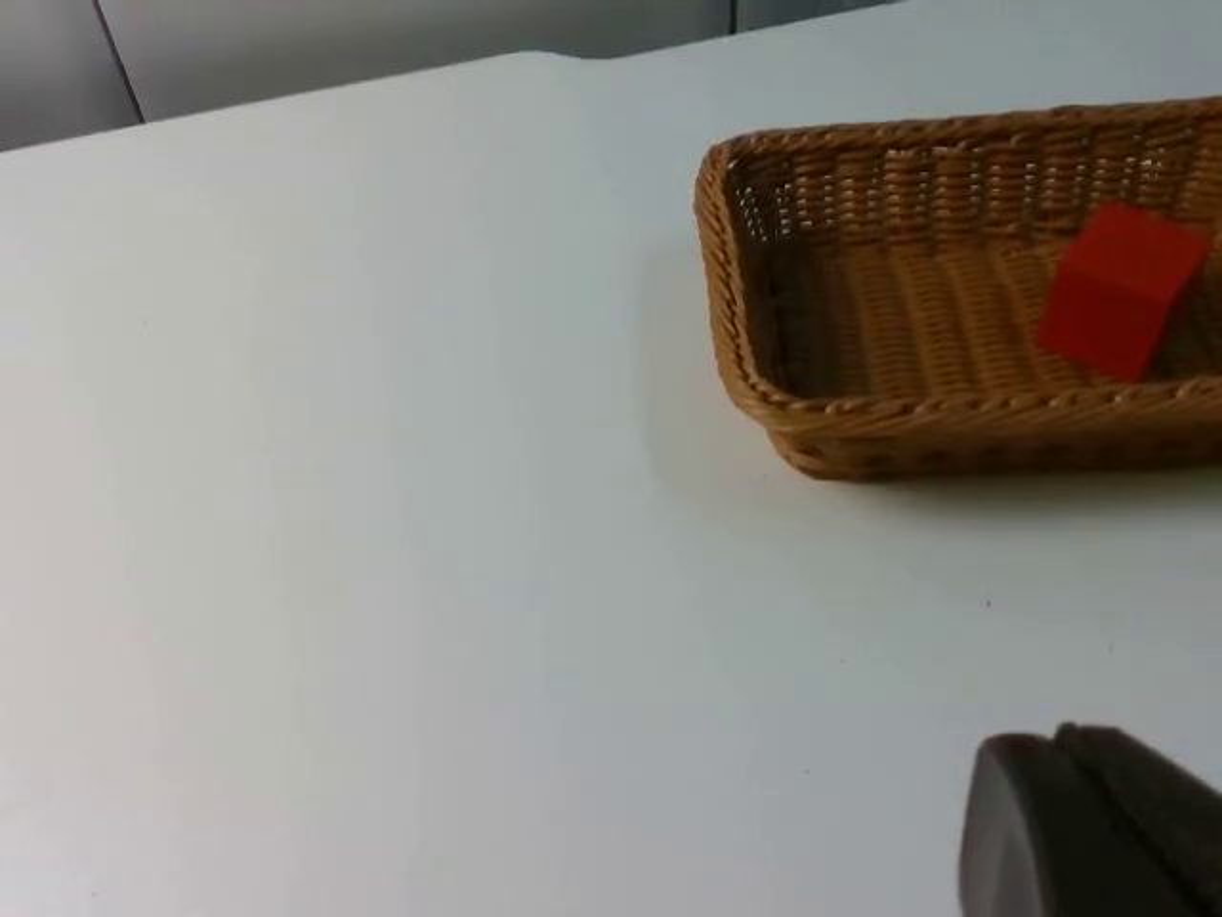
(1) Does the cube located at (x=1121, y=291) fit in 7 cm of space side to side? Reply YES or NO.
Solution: YES
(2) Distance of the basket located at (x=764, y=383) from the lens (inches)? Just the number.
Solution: 18.7
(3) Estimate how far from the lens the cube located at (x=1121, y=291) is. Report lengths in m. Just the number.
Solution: 0.512
